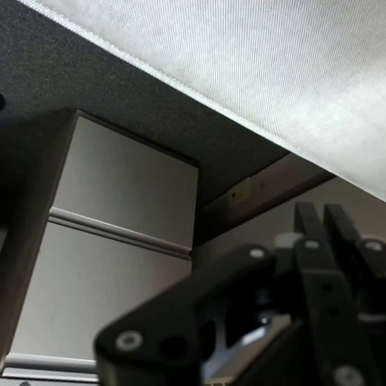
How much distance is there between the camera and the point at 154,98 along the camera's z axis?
1.075 metres

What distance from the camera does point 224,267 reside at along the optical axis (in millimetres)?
113

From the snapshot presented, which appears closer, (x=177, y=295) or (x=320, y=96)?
(x=177, y=295)

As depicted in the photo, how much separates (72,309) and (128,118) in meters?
0.534

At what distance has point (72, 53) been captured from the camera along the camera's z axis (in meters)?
0.983

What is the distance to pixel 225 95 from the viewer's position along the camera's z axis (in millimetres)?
317

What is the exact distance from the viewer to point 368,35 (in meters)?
0.245

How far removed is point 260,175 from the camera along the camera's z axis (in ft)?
4.367

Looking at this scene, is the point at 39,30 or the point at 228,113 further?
the point at 39,30

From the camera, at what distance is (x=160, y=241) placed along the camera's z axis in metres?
1.097

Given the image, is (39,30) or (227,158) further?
(227,158)

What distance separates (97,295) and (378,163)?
2.567 feet

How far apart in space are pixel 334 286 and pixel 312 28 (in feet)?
0.679

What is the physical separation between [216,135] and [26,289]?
64.6 centimetres

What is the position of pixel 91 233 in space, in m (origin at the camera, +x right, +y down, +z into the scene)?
(-0.246, 0.102, 1.011)

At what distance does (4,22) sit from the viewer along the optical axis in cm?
92.9

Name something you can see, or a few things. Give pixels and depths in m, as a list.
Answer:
- drawer cabinet [104,267]: 1.004 m

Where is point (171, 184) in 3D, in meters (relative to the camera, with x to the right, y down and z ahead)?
(-0.061, -0.026, 1.175)
